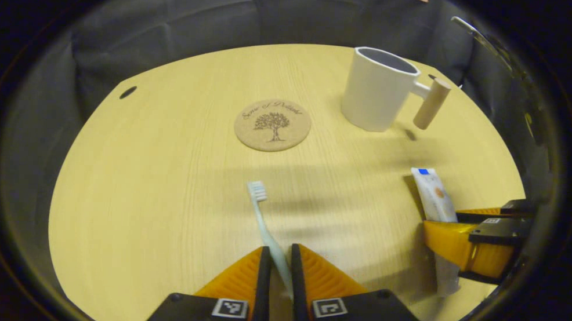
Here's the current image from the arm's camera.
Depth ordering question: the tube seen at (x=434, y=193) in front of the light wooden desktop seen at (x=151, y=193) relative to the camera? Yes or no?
Yes.
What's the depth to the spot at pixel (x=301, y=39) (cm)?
51.5 centimeters.
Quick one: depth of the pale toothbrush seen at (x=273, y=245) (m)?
0.150 meters.
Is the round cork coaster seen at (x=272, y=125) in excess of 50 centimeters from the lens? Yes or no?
No.
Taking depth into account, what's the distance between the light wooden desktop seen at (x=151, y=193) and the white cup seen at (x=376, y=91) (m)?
0.306 meters.
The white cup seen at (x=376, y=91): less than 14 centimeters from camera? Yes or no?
No.
